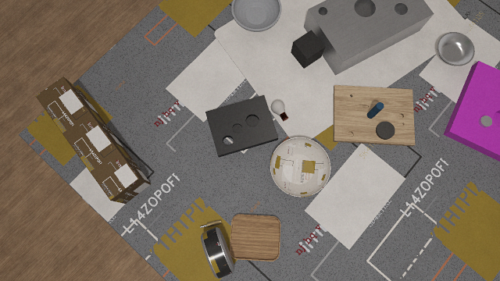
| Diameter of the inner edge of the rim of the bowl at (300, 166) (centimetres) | 11.4 cm |
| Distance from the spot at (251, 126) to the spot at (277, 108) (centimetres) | 6.5 cm |
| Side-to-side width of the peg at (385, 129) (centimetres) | 3.7 cm |
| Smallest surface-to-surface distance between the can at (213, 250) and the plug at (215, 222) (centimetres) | 1.7 cm |
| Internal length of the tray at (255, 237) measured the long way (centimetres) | 9.1 cm |
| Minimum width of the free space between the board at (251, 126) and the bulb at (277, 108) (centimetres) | 0.5 cm |
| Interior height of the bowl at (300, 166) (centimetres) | 3.0 cm |
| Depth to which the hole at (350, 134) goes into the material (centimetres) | 0.4 cm |
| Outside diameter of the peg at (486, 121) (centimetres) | 2.2 cm |
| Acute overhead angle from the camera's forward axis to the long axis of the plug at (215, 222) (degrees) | 75° |
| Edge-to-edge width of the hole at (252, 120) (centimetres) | 2.7 cm |
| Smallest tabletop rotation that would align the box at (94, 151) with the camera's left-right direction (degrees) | 51° |
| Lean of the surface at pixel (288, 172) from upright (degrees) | 89° |
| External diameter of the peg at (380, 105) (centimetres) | 1.5 cm |
